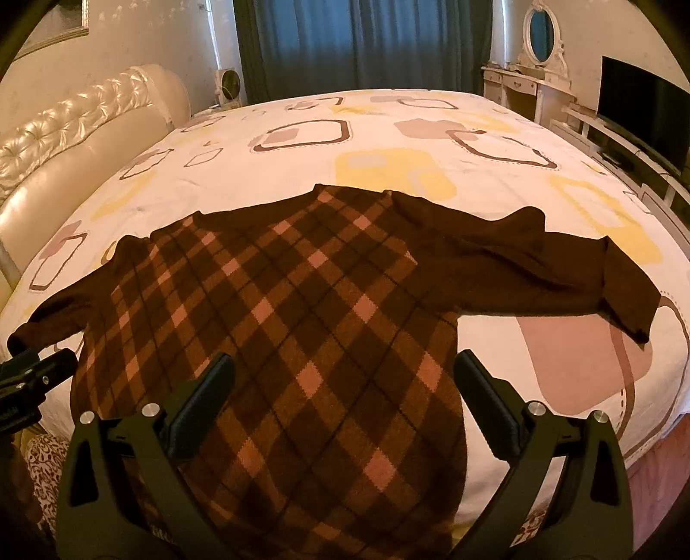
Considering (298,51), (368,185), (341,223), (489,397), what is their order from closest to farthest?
(489,397), (341,223), (368,185), (298,51)

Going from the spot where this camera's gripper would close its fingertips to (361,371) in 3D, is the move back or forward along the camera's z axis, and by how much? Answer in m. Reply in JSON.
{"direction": "forward", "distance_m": 0.043}

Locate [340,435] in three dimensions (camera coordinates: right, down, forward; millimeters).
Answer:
(-3, 95, 142)

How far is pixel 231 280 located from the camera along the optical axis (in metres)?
0.25

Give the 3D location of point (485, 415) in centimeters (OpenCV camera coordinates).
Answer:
(5.0, 4.9, 7.7)

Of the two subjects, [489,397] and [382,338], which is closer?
[489,397]

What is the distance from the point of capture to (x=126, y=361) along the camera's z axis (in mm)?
184

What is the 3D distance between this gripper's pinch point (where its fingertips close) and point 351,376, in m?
0.05

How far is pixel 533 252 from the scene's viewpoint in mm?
211

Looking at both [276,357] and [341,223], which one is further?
[341,223]

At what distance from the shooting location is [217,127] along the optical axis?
939mm

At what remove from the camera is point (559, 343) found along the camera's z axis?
0.543 ft

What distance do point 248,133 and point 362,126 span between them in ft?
1.23

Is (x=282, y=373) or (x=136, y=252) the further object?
(x=136, y=252)

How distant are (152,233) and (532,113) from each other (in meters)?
2.50

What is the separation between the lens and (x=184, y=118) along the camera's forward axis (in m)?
1.27

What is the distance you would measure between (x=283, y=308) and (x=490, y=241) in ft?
0.68

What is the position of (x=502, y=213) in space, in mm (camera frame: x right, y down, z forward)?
(201, -83, 293)

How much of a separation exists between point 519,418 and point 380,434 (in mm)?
99

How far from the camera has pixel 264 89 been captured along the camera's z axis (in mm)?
2272

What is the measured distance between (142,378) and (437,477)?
0.785ft

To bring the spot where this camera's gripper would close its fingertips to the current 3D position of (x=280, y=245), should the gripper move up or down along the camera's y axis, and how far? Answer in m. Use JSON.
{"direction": "up", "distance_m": 0.072}

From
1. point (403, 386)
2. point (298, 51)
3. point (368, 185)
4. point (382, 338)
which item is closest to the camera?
point (403, 386)

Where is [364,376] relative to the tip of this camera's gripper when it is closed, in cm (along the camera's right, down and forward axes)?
(1.1, 2.8, 4.0)

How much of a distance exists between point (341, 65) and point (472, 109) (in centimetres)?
209.6

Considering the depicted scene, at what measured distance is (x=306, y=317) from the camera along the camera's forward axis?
210 mm

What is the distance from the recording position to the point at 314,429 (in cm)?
14.6
